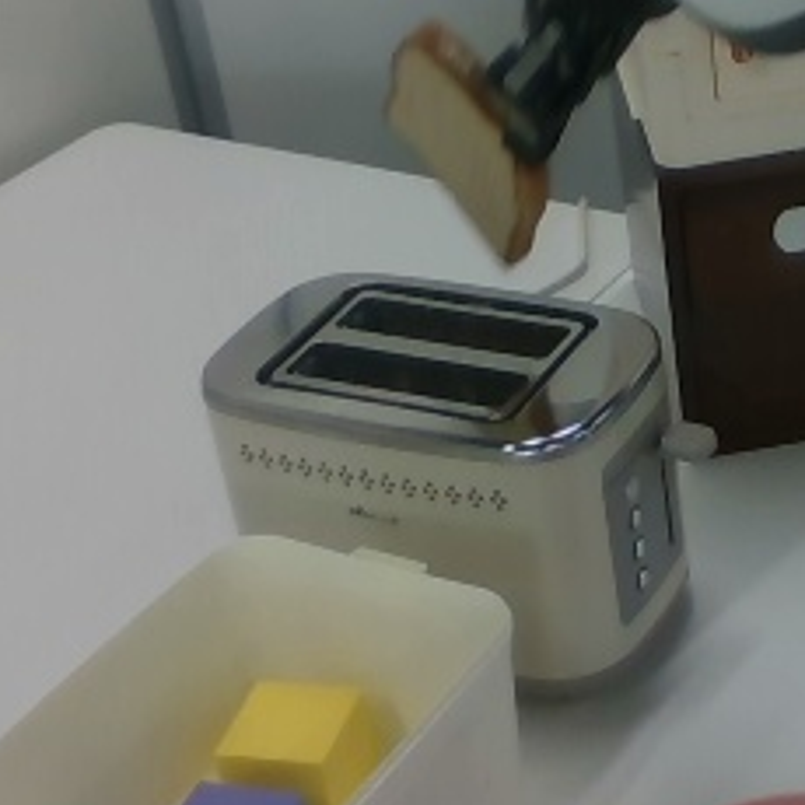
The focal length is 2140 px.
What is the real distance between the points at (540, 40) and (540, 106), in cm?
3.4
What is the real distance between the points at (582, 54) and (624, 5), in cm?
5.3
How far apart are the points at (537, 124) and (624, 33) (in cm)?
5.9
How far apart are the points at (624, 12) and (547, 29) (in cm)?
3.9
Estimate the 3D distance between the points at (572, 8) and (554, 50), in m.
0.02
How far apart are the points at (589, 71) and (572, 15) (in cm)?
4.9
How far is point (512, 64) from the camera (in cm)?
95.3
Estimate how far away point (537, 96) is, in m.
0.95
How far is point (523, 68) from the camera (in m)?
0.95
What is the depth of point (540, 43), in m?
0.95
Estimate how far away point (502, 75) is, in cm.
95.2
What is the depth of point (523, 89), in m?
0.95
